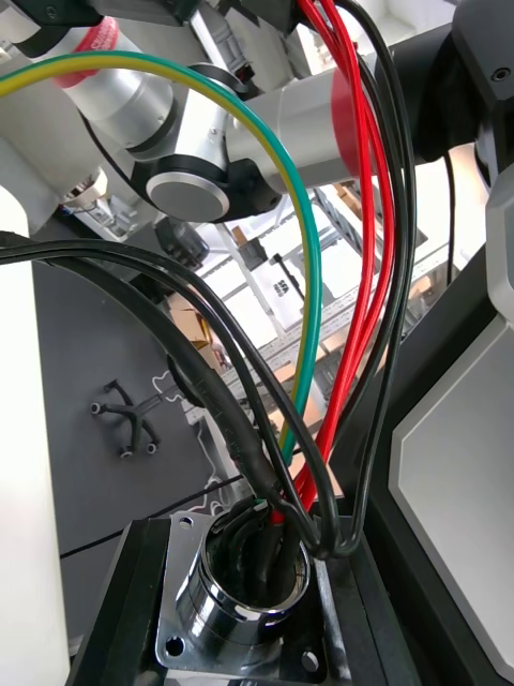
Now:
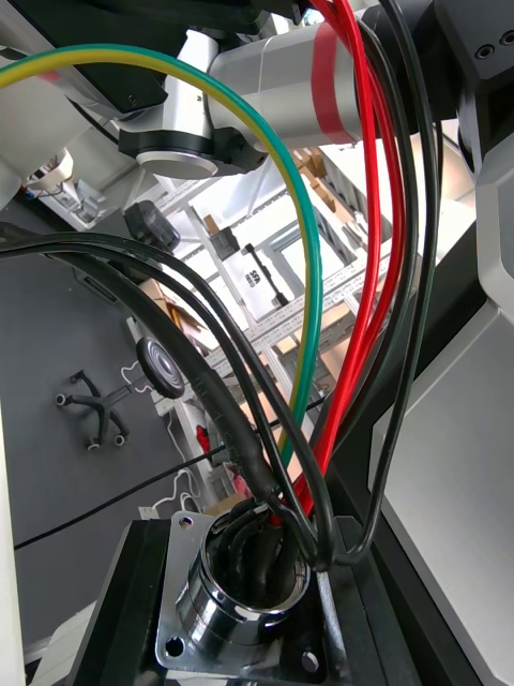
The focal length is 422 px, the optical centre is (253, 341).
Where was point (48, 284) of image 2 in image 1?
[83, 297]
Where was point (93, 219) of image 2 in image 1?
[125, 233]
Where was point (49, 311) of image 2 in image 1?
[85, 323]
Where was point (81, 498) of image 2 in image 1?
[115, 505]
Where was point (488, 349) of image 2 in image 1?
[498, 360]
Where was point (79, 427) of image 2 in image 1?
[113, 435]
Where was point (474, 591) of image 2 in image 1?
[487, 584]
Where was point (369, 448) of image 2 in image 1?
[389, 452]
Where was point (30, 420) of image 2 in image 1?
[67, 428]
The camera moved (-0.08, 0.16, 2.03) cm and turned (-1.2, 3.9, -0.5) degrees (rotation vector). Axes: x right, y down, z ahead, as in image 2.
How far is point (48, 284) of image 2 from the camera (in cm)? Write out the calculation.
Match in image 1: (83, 297)
Lens distortion: small
Corrected for the turn = (83, 297) rotated by (1.2, -3.9, 0.5) degrees = (49, 285)
Shift in x = 49 - 48 = 1 px, too small to triangulate
Depth by eye: about 229.6 cm
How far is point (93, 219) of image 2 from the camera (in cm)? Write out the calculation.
Match in image 1: (125, 233)
Lens distortion: small
Corrected for the turn = (125, 233) rotated by (1.2, -3.9, 0.5) degrees = (93, 220)
Shift in y = 220 - 219 = 1 px, too small to triangulate
Depth by eye: about 280.9 cm
